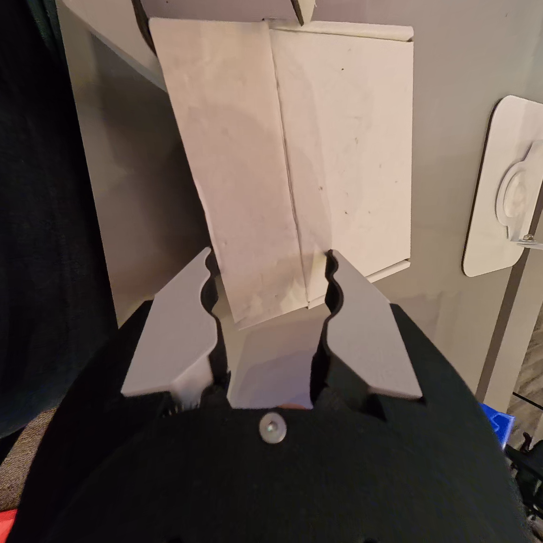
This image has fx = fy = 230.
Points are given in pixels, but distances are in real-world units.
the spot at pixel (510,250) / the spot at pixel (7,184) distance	57.2 cm
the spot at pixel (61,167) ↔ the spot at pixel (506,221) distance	50.0 cm
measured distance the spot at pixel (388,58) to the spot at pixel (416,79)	11.5 cm
